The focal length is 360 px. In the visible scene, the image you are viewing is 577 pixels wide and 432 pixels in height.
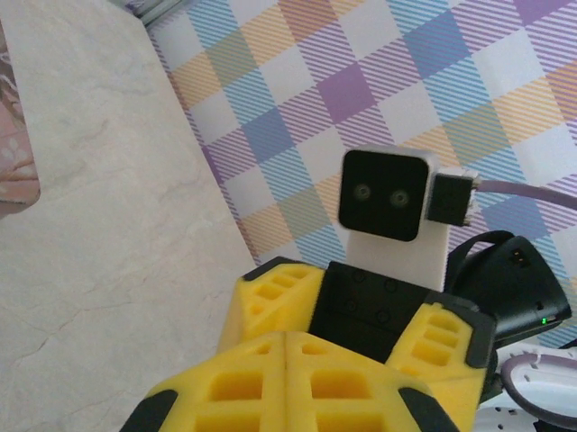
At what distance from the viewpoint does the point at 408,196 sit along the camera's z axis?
0.535 feet

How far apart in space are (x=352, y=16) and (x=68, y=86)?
503 mm

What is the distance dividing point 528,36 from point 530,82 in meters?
0.076

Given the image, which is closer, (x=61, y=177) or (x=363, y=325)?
(x=363, y=325)

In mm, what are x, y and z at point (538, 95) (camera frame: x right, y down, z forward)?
(442, -211, 606)

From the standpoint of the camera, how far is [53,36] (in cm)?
44.4

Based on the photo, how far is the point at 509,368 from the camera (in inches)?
11.87

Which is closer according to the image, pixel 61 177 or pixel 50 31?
pixel 61 177

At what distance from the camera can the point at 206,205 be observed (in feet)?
2.051

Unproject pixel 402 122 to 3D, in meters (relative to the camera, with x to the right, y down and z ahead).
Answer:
(0.225, -0.178, 0.665)

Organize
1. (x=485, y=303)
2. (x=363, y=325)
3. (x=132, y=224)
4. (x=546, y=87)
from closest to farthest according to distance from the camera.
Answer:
(x=363, y=325)
(x=485, y=303)
(x=132, y=224)
(x=546, y=87)

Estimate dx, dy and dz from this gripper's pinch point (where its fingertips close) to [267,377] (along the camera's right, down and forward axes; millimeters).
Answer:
(-4, -5, -26)

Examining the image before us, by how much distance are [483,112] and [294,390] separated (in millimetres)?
706

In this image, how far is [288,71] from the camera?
2.300ft

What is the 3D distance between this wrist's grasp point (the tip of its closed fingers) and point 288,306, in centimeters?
4.0

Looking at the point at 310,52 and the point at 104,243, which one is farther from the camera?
the point at 310,52

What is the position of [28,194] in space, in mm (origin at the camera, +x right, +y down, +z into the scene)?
(-167, -15, 229)

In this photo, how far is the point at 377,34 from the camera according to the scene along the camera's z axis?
25.69 inches

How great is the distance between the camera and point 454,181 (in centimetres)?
15.5

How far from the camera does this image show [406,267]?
0.172 metres

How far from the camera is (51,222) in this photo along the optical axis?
33.5 cm

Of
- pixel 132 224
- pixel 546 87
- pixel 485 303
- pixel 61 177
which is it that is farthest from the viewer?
pixel 546 87

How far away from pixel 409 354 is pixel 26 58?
48.1 centimetres

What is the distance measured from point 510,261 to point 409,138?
49.3 centimetres

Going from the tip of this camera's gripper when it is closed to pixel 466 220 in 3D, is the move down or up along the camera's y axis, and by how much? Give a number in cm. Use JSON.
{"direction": "up", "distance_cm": 3.4}

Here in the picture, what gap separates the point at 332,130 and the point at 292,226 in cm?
21.2

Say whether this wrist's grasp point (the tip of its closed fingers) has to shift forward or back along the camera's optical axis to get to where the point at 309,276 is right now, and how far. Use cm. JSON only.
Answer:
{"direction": "forward", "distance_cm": 6.1}
